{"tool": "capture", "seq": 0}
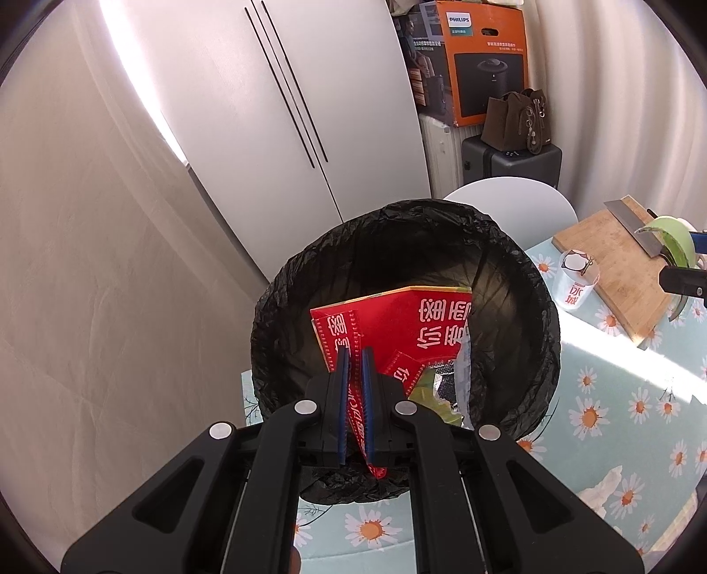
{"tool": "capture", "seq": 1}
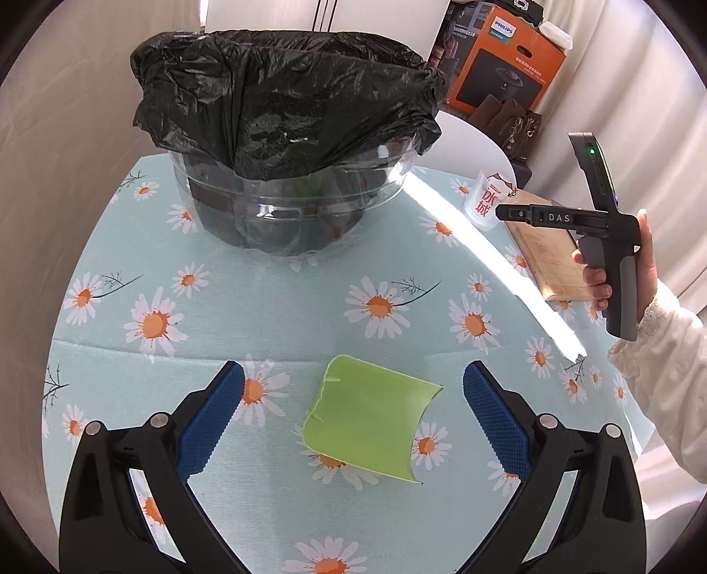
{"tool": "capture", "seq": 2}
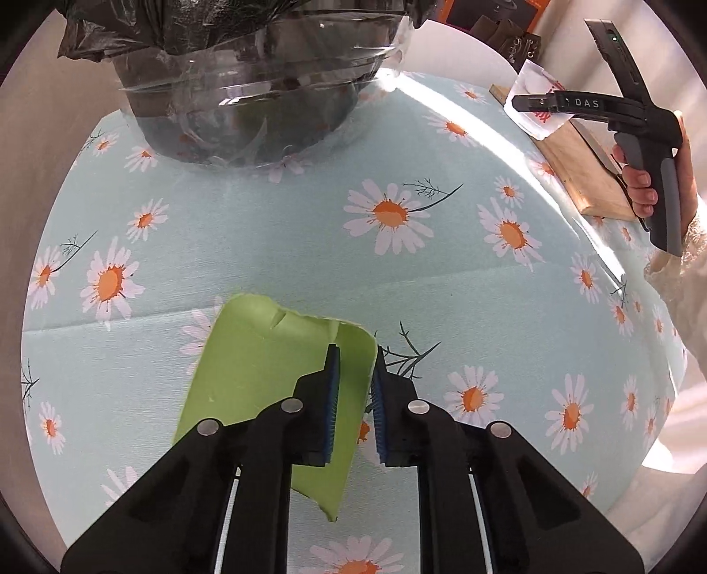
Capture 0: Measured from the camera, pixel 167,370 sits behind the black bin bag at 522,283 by 27.2cm.
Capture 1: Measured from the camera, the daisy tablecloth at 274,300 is 22.6cm away.
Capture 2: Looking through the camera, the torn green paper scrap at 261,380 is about 12.7cm away.
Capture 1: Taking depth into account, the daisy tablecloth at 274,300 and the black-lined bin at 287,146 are 13.5cm apart.
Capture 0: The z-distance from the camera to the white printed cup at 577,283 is 26.7cm.
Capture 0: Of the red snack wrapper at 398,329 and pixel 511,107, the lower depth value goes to the red snack wrapper at 398,329.
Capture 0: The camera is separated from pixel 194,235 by 80.6cm.
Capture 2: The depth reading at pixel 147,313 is 12.9cm.
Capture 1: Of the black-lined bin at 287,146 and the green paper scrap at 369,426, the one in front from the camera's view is the black-lined bin.
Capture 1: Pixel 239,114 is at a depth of 10.8cm.
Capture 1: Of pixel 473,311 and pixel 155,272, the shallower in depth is pixel 155,272.
